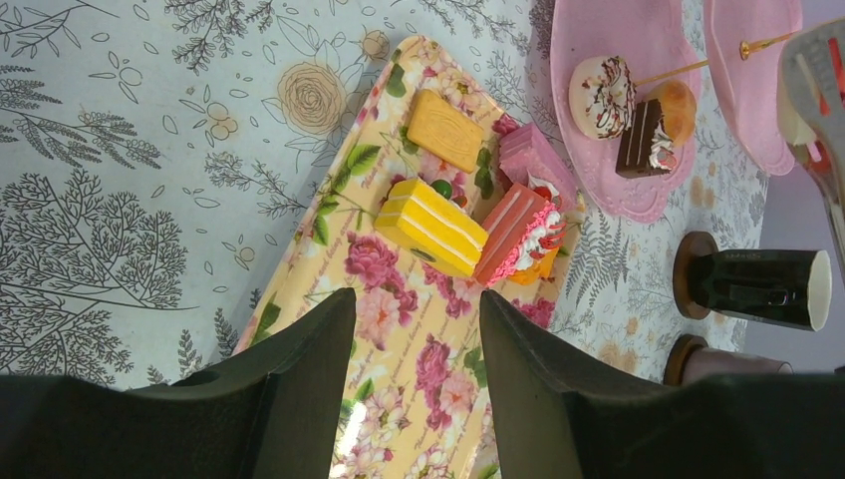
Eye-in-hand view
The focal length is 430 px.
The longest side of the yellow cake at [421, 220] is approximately 7cm.
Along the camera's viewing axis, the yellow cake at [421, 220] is 24cm out.
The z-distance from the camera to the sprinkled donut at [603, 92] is 34cm.
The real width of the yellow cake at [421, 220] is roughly 4cm.
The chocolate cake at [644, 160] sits 39cm from the camera.
